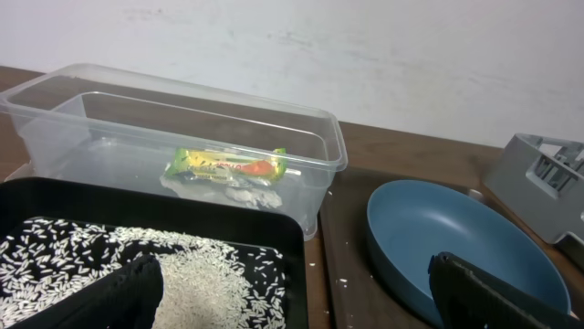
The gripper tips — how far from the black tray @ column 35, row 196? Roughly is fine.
295 mm
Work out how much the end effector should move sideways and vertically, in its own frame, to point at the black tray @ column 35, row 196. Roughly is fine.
left by 238 mm, then down by 73 mm
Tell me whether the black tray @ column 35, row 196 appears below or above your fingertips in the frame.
above
